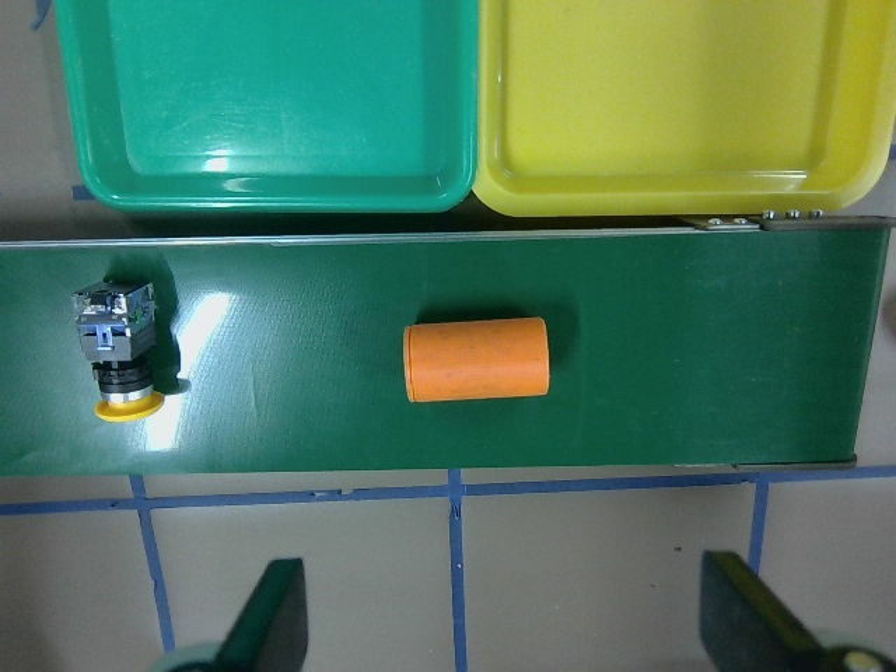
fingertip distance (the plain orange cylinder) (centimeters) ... 21.3
